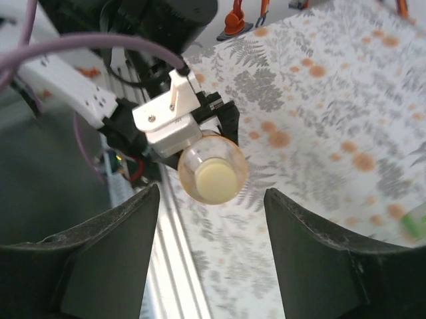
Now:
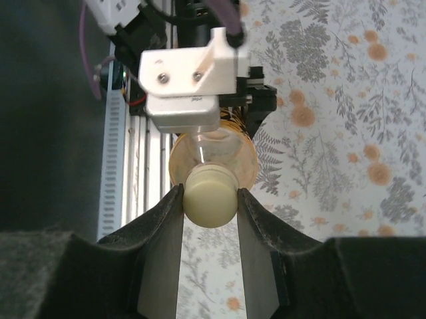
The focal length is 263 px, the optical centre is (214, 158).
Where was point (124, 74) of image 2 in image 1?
[119, 158]
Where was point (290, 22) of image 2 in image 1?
[240, 74]
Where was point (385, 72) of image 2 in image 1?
[330, 83]
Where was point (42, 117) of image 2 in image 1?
[57, 217]
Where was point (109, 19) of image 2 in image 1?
[96, 115]
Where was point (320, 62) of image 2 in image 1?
[275, 94]
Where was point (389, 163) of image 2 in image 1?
[368, 151]
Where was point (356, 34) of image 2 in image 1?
[295, 64]
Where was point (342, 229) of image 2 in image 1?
[353, 222]
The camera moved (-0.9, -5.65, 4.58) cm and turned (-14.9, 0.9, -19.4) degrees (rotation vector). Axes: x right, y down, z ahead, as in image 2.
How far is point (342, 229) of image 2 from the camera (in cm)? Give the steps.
Match in image 1: (353, 222)
Lens distortion: small
With the camera's turn undone = (353, 222) rotated by (14.9, -0.9, 19.4) degrees = (325, 193)
Shift in y = 193 - 229 = -36 px
Pixels from centre = 193 - 158 = 35 px
Depth = (focal length · move down - pixels from centre · move ahead) / shift = (263 · (-5.65) - 35 · 4.58) / (-36) = (-1485.95 - 160.3) / (-36) = -1646.25 / (-36) = 45.7 cm
